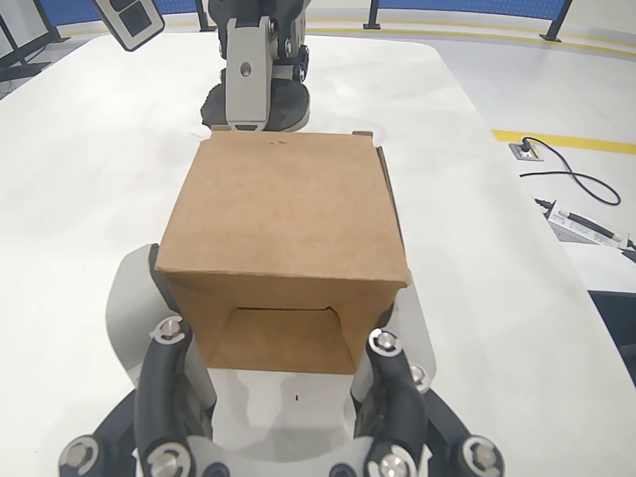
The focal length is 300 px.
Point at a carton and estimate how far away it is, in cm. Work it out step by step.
Pixel: (283, 226)
Endpoints: (159, 250), (405, 254)
Apparent size = √((405 − 159)² + (254 − 250)²) = 246 px
True size ≈ 7.9 cm
Distance from the camera = focal length × true size / apparent size = 300 × 7.9 / 246 = 9.6 cm
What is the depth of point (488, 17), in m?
2.234
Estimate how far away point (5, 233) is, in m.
0.215
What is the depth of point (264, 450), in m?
0.131
